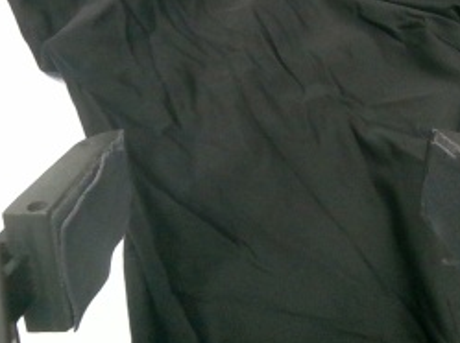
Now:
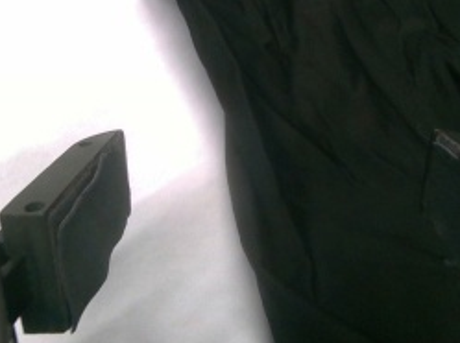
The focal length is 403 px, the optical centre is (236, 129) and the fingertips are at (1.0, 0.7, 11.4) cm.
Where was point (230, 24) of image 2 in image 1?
[126, 114]
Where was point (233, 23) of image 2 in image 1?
[130, 111]
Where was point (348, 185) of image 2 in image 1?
[248, 265]
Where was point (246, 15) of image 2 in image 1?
[144, 102]
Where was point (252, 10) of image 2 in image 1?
[150, 94]
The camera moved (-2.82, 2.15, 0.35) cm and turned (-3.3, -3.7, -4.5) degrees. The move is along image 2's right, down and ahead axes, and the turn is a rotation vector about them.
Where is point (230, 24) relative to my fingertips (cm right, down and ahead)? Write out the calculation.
In image 1: (126, 114)
Lens distortion: small
With the camera's turn undone = (126, 114) rotated by (3.3, 3.7, 4.5) degrees = (155, 84)
Disparity in x = 155 - 230 = -75 px
Pixels from centre = 155 - 236 = -81 px
Depth = (focal length * move right - pixels from centre * move ahead) / disparity = (403 * (-2.82) - (-81) * 0.35) / (-75) = (-1136.46 - (-28.35)) / (-75) = -1108.11 / (-75) = 14.8 cm
Right of the camera = (x - centre x) * depth / focal length = (230 - 236) * 14.8 / 403 = -0.2 cm
Down from the camera = (y - centre y) * depth / focal length = (24 - 129) * 14.8 / 403 = -3.9 cm
From the fingertips = (right, down, depth) - fingertips = (-0.2, -3.9, 14.8) - (1.0, 0.7, 11.4) = (-1.2, -4.6, 3.4) cm
Between the fingers? no
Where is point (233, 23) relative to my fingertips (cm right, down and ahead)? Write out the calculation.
In image 1: (130, 111)
Lens distortion: small
With the camera's turn undone = (130, 111) rotated by (3.3, 3.7, 4.5) degrees = (160, 81)
Disparity in x = 160 - 233 = -73 px
Pixels from centre = 160 - 236 = -76 px
Depth = (focal length * move right - pixels from centre * move ahead) / disparity = (403 * (-2.82) - (-76) * 0.35) / (-73) = (-1136.46 - (-26.6)) / (-73) = -1109.86 / (-73) = 15.2 cm
Right of the camera = (x - centre x) * depth / focal length = (233 - 236) * 15.2 / 403 = -0.1 cm
Down from the camera = (y - centre y) * depth / focal length = (23 - 129) * 15.2 / 403 = -4.0 cm
From the fingertips = (right, down, depth) - fingertips = (-0.1, -4.0, 15.2) - (1.0, 0.7, 11.4) = (-1.1, -4.7, 3.8) cm
Between the fingers? no
